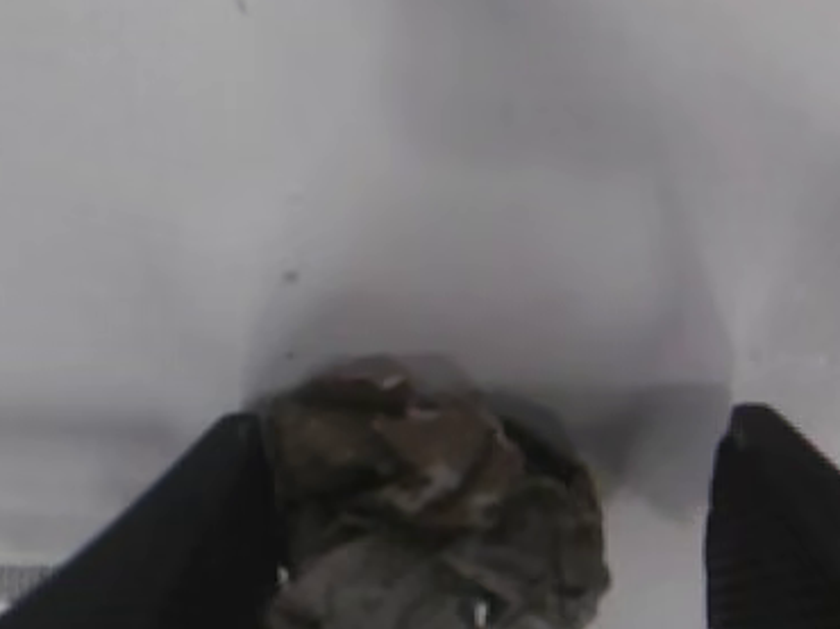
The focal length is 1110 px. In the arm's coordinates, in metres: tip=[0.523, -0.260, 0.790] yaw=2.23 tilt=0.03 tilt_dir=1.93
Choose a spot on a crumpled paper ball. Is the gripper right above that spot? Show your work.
Crumpled paper ball: pixel (425, 559)
Going straight down, the gripper lands at: (486, 444)
Gap right in the picture ≈ -0.006 m
Gap up in the picture ≈ -0.002 m
Picture right, in the arm's axes = (cos(yaw), sin(yaw)) = (cos(2.23), sin(2.23)) = (-0.612, 0.790)
Picture up, in the arm's axes = (-sin(yaw), cos(yaw)) = (-0.790, -0.612)
Move = gap right * picture right + gap up * picture up = -0.006 * (-0.612, 0.790) + (-0.002) * (-0.790, -0.612) = (0.005, -0.004) m
Goal = tip + move = (0.523, -0.260) + (0.005, -0.004) = (0.528, -0.264) m
Distance to move = sqrt(0.005^2 + (-0.004)^2) = 0.006 m
Lined up (within 0.02 m)? 0.006 < 0.02, so yes
